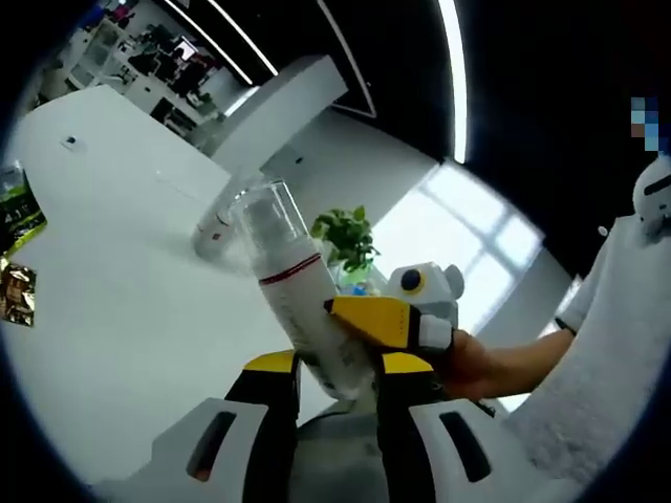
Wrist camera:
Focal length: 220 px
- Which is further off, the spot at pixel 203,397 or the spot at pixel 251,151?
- The spot at pixel 251,151.
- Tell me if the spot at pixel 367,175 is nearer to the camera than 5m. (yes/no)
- Yes.
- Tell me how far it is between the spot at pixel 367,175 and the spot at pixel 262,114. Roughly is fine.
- 1.6m.
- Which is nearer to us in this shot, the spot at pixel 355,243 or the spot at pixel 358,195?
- The spot at pixel 355,243.
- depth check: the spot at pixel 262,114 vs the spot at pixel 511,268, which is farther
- The spot at pixel 262,114.
